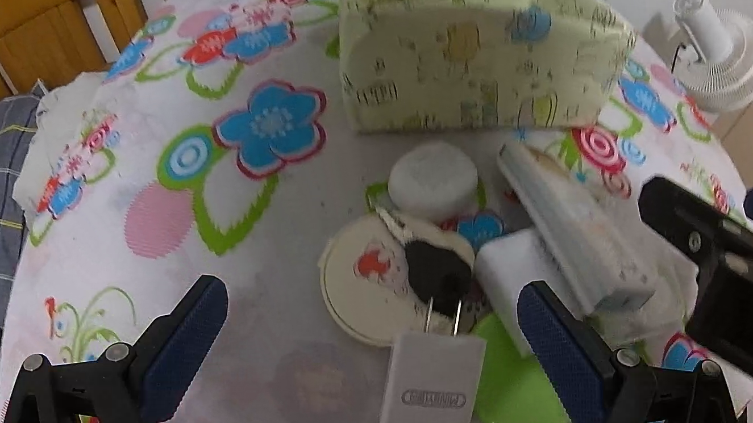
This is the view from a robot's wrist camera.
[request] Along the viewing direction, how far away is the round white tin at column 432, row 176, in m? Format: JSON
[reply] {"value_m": 0.197}
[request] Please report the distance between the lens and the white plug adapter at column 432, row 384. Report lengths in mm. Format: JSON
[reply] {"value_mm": 125}
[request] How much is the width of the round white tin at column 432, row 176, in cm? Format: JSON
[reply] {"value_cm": 5.5}
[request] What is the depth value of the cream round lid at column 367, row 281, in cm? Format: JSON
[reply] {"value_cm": 17.0}
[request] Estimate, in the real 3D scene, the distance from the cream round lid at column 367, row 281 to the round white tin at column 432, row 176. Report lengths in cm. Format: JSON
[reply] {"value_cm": 7.0}
